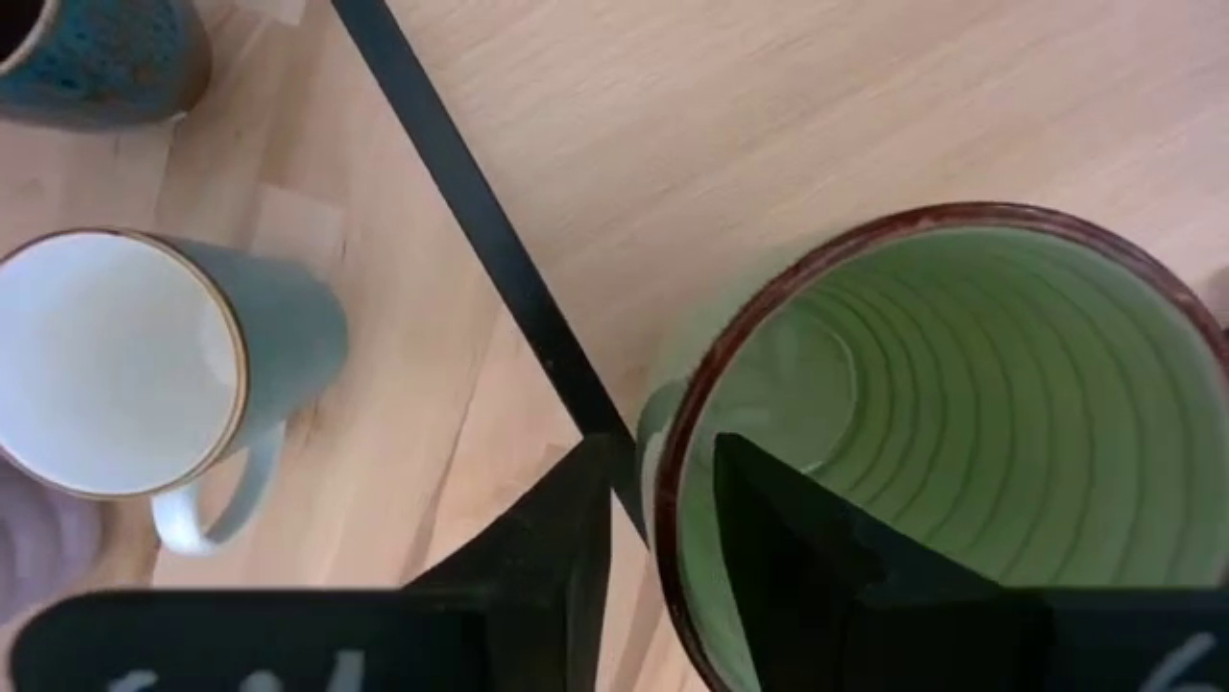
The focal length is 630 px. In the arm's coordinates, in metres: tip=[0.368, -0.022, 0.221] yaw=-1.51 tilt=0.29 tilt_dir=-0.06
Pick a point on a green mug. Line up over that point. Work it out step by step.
Green mug: at (970, 364)
Spot straight below the gripper: (668, 455)
Error right in the picture ≈ 0.072 m
Error up in the picture ≈ 0.013 m
Picture right, in the arm's axes = (cos(yaw), sin(yaw)) = (cos(-1.51), sin(-1.51)) = (0.061, -0.998)
Picture up, in the arm's axes = (-sin(yaw), cos(yaw)) = (0.998, 0.061)
Move = error right · picture right + error up · picture up = 0.072 · (0.061, -0.998) + 0.013 · (0.998, 0.061) = (0.017, -0.071) m
New position = tip + move = (0.368, -0.022) + (0.017, -0.071) = (0.385, -0.093) m
Length of the move = √(0.017² + (-0.071)²) = 0.073 m
Lined up before moving (within 0.02 m)? 0.073 ≥ 0.02, so no
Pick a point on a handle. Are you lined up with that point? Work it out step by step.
Handle: at (189, 539)
Spot straight below the gripper: (668, 455)
Error right in the picture ≈ -0.179 m
Error up in the picture ≈ -0.072 m
Picture right, in the arm's axes = (cos(yaw), sin(yaw)) = (cos(-1.51), sin(-1.51)) = (0.061, -0.998)
Picture up, in the arm's axes = (-sin(yaw), cos(yaw)) = (0.998, 0.061)
Move = error right · picture right + error up · picture up = -0.179 · (0.061, -0.998) + (-0.072) · (0.998, 0.061) = (-0.083, 0.174) m
New position = tip + move = (0.368, -0.022) + (-0.083, 0.174) = (0.285, 0.152) m
Length of the move = √((-0.083)² + 0.174²) = 0.193 m
Lined up (within 0.02 m)? 0.193 ≥ 0.02, so no
